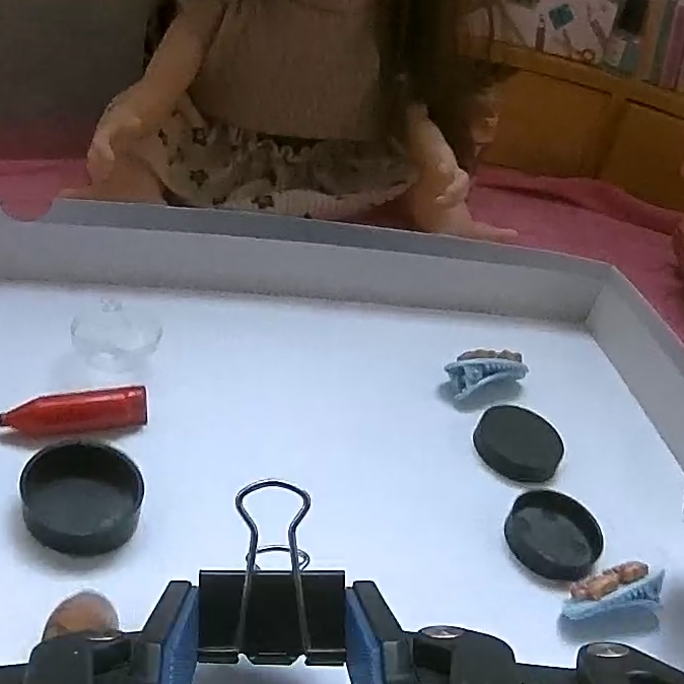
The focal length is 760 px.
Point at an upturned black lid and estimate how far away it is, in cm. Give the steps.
Pixel: (81, 494)
Edge pixels: (20, 499), (142, 499)
Span in pixels = 142 − 20 = 122 px
Physical span ≈ 3.3 cm
Depth = focal length × physical span ÷ span in pixels = 760 × 3.3 ÷ 122 = 20.6 cm
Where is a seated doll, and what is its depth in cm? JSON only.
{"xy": [310, 32], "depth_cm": 32.3}
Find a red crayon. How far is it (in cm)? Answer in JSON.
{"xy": [78, 410], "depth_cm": 22.0}
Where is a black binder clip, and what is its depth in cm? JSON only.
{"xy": [271, 591], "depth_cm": 15.1}
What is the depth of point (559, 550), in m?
0.227
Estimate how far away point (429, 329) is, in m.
0.312
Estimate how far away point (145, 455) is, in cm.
22.8
